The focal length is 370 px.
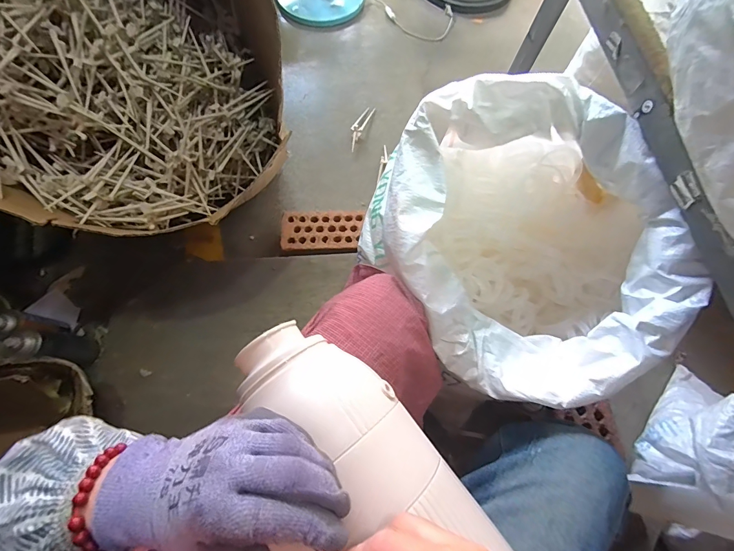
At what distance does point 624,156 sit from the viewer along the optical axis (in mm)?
433

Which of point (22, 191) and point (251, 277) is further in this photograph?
point (251, 277)

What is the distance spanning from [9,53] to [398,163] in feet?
2.162

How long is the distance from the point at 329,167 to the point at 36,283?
877 millimetres

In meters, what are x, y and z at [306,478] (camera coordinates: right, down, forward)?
(-0.033, 0.109, 0.201)

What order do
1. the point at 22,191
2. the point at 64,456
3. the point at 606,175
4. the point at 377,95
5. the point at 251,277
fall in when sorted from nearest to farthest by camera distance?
the point at 64,456
the point at 606,175
the point at 22,191
the point at 251,277
the point at 377,95

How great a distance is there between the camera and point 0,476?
22.6cm

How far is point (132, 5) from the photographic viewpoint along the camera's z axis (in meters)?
0.766

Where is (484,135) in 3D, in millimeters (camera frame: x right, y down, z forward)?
(150, -178, 473)

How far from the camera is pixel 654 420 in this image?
2.918ft

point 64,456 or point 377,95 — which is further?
point 377,95

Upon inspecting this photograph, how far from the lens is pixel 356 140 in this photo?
119.8 centimetres

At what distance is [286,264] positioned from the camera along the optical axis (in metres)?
0.906

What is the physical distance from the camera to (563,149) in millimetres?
527

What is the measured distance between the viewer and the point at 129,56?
678 millimetres

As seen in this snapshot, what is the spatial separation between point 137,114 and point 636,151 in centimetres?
80.1

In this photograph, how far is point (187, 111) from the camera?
2.481 ft

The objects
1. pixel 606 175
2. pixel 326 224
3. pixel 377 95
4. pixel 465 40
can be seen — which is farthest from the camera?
pixel 465 40

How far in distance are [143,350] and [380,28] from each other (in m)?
1.406

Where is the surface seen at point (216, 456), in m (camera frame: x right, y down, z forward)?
(-0.082, 0.099, 0.203)

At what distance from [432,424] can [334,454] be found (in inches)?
24.65

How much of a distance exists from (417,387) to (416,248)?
0.551 feet

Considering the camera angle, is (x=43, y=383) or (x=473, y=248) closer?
(x=473, y=248)
